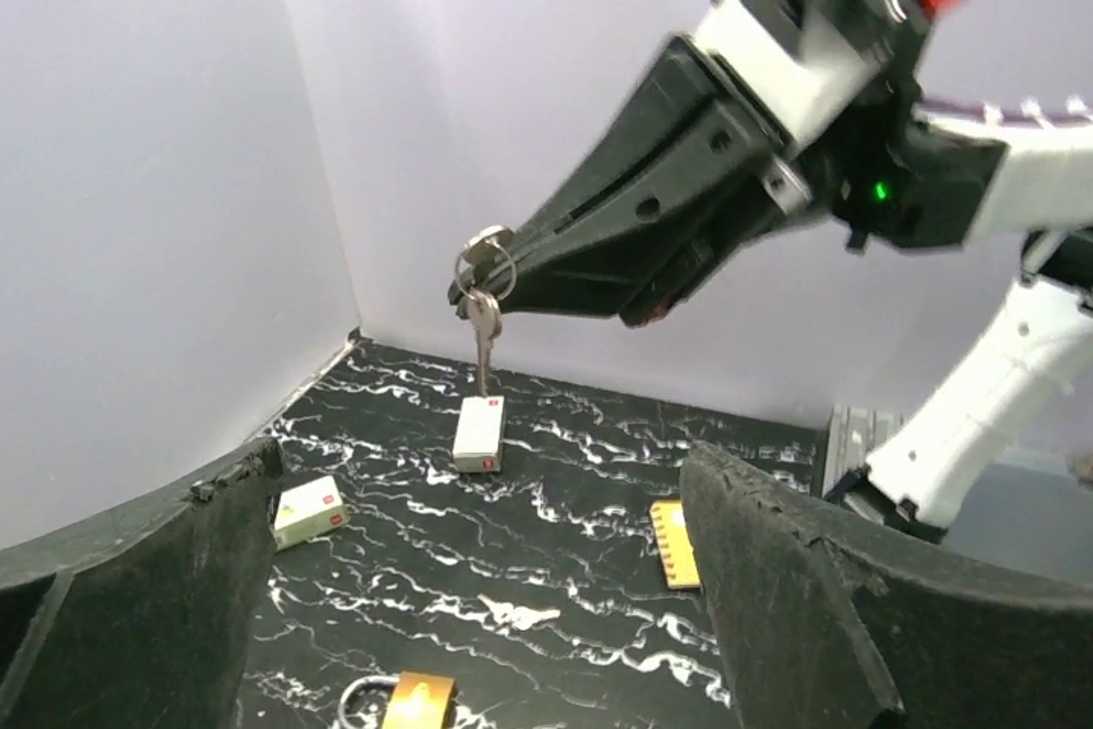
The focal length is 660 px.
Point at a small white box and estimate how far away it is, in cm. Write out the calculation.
Position in the image: (308, 504)
Edges: (296, 488), (314, 535)
Apparent size = √((314 - 296)² + (535 - 488)²) = 50 px
True size ≈ 5.9 cm
Depth = focal length · true size / apparent size = 660 · 5.9 / 50 = 77.9 cm
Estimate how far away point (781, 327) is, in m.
0.80
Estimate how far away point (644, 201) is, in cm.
23.7
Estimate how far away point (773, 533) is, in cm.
9.9
